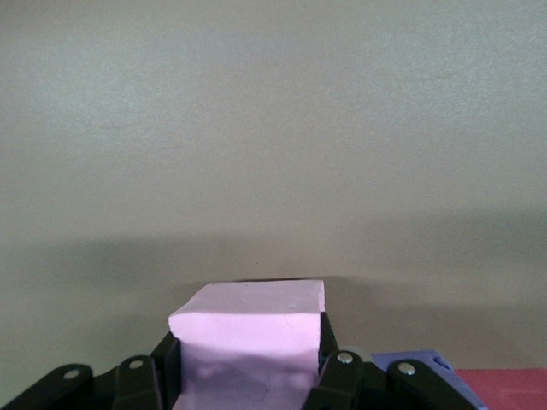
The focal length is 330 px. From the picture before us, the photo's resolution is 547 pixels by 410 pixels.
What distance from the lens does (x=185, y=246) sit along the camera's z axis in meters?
0.211

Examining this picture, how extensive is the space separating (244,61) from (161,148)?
0.072 meters

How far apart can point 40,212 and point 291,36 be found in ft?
0.647

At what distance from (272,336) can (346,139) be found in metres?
0.120

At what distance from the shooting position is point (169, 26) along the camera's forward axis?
195 mm

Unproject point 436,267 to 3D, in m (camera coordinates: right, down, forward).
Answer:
(0.095, 0.036, 0.195)

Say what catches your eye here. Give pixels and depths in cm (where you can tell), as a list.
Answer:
- pink block (249, 337): 12.0 cm
- red block (504, 389): 17.7 cm
- purple block (414, 355)

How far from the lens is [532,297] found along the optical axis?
191mm

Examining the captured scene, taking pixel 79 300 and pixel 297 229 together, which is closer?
pixel 297 229

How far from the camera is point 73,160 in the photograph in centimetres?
21.2

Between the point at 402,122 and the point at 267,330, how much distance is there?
0.448 ft

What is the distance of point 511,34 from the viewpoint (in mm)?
175

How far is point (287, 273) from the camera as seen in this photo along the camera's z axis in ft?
0.673

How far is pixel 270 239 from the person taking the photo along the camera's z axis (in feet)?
0.669

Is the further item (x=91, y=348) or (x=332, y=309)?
(x=91, y=348)

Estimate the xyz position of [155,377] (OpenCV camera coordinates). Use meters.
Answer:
(-0.039, 0.055, 0.106)

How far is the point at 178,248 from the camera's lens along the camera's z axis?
21.2 cm
